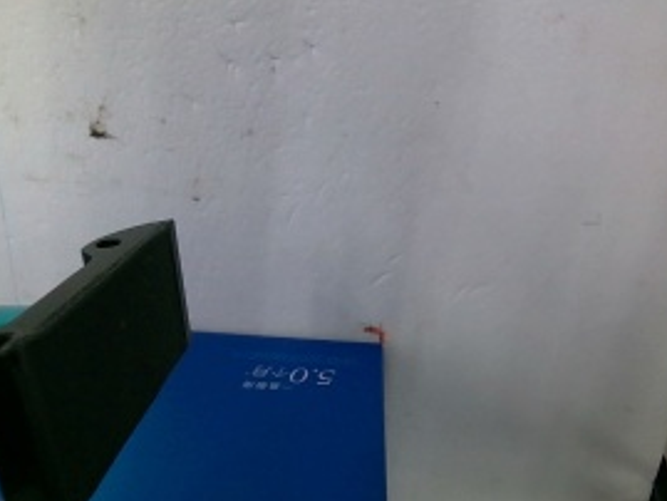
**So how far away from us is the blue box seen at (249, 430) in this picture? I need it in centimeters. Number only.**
18.2

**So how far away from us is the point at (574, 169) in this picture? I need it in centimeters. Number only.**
20.3

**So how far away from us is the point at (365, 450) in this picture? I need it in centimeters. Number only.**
17.3

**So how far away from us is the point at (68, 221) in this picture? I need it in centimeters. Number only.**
22.6

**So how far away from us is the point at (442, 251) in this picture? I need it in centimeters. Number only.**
21.9

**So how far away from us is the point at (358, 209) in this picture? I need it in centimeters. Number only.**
21.6

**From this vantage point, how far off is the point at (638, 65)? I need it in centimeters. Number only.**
18.8

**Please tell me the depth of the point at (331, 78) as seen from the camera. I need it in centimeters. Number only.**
19.9

